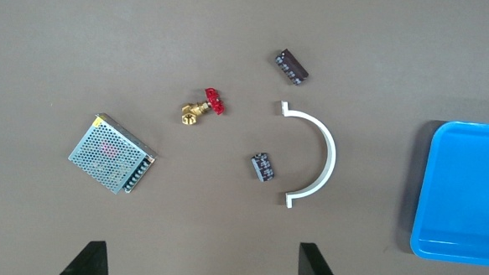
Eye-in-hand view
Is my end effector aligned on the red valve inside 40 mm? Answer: No
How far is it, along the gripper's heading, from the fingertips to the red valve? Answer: ~403 mm
